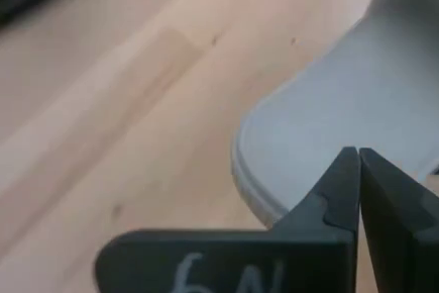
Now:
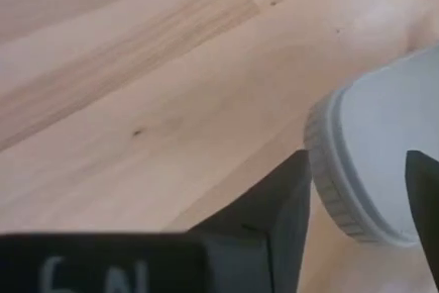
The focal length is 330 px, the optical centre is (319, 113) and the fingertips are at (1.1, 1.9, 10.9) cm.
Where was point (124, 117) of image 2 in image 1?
[99, 199]
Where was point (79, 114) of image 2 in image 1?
[57, 209]
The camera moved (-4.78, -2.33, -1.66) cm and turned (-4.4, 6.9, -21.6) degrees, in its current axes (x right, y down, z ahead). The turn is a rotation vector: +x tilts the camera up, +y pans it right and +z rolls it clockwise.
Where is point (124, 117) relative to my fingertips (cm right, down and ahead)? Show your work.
Match in image 1: (99, 199)
Lens distortion: small
With the camera's turn undone = (99, 199) rotated by (4.4, -6.9, 21.6) degrees = (25, 78)
Shift in x = 25 - 124 = -99 px
Pixels from centre = 25 - 319 = -294 px
Depth = (focal length · move right - pixels from centre · move ahead) / shift = (330 · (-4.78) - (-294) · (-1.66)) / (-99) = (-1577.4 - 488.04) / (-99) = -2065.44 / (-99) = 20.9 cm
Right of the camera = (x - centre x) · depth / focal length = (124 - 319) · 20.9 / 330 = -12.3 cm
Down from the camera = (y - centre y) · depth / focal length = (117 - 113) · 20.9 / 330 = 0.3 cm
Offset = (right, down, depth) - fingertips = (-12.3, 0.3, 20.9) - (1.1, 1.9, 10.9) = (-13.4, -1.6, 10.0) cm
Between the fingers? no
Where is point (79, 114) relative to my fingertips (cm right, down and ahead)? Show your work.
Match in image 1: (57, 209)
Lens distortion: small
With the camera's turn undone = (57, 209) rotated by (4.4, -6.9, 21.6) degrees = (-27, 71)
Shift in x = -27 - 79 = -106 px
Pixels from centre = -27 - 319 = -346 px
Depth = (focal length · move right - pixels from centre · move ahead) / shift = (330 · (-4.78) - (-346) · (-1.66)) / (-106) = (-1577.4 - 574.36) / (-106) = -2151.76 / (-106) = 20.3 cm
Right of the camera = (x - centre x) · depth / focal length = (79 - 319) · 20.3 / 330 = -14.8 cm
Down from the camera = (y - centre y) · depth / focal length = (114 - 113) · 20.3 / 330 = 0.1 cm
Offset = (right, down, depth) - fingertips = (-14.8, 0.1, 20.3) - (1.1, 1.9, 10.9) = (-15.9, -1.8, 9.4) cm
Between the fingers? no
